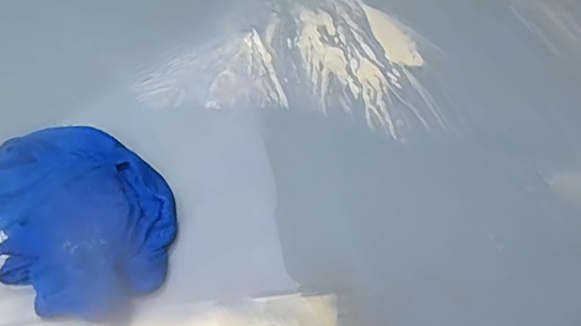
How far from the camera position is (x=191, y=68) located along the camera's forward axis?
54.6 cm

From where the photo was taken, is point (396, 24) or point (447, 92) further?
point (396, 24)

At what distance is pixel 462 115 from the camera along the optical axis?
0.543m

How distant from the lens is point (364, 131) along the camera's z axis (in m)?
0.522

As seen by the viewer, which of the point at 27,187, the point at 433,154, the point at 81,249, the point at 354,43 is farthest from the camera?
the point at 354,43

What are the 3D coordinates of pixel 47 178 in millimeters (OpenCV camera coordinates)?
(-207, 14, 433)

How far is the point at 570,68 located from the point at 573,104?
5.5 centimetres

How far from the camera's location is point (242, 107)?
0.524 meters

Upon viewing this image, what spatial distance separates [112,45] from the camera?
577 millimetres

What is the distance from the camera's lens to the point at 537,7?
2.164 feet

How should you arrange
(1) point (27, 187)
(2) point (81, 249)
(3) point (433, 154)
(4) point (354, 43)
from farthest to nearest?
(4) point (354, 43)
(3) point (433, 154)
(1) point (27, 187)
(2) point (81, 249)

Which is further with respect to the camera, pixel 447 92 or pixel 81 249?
pixel 447 92

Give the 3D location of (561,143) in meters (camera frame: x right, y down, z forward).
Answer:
(0.276, -0.020, 0.537)

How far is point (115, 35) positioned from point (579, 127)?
51.6 cm

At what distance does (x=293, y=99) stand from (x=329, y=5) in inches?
6.16

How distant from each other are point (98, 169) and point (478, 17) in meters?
0.475

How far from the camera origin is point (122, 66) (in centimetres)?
55.2

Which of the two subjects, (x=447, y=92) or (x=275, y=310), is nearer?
(x=275, y=310)

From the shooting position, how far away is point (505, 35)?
0.618m

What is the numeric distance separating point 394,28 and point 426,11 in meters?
0.052

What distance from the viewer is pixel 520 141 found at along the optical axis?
1.751ft

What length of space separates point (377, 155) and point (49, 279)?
1.021 ft

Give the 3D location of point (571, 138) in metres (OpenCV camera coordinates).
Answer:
(0.290, -0.026, 0.542)
